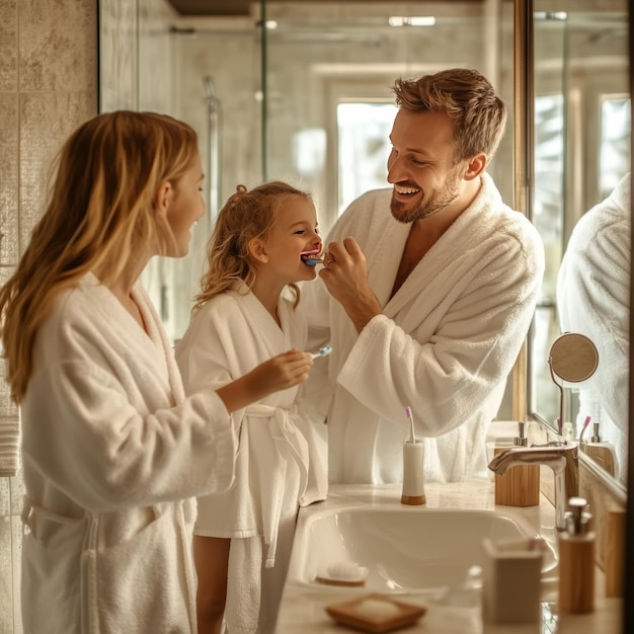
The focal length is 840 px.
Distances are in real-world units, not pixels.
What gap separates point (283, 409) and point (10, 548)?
0.81 m

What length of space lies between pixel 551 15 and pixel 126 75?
1037mm

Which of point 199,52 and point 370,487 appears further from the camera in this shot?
point 199,52

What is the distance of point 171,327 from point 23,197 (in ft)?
3.05

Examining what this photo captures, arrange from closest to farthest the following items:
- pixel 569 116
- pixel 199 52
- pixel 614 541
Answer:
pixel 614 541, pixel 569 116, pixel 199 52

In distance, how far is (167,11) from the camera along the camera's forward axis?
2883 mm

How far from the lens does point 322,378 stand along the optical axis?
1.82 metres

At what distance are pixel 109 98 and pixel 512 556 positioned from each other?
1421mm

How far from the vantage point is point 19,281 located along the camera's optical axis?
46.5 inches

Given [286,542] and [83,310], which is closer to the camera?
[83,310]

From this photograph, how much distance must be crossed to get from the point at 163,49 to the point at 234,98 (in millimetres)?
414

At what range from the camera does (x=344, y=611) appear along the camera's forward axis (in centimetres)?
103

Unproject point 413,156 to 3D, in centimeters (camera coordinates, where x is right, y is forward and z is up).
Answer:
(20, 172, 33)

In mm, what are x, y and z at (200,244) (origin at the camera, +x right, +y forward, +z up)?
(-417, 2982, 258)

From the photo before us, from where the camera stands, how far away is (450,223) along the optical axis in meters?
1.80

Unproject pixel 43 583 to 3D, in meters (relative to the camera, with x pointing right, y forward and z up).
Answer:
(-0.41, 1.24, -0.40)

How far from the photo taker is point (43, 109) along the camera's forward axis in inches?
73.6

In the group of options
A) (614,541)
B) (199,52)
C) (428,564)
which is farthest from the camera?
(199,52)

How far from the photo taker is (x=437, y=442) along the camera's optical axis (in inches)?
70.2

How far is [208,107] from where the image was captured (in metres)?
3.12

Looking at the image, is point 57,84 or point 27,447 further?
point 57,84

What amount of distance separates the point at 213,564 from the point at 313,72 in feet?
6.84

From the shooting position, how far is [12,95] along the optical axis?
186cm
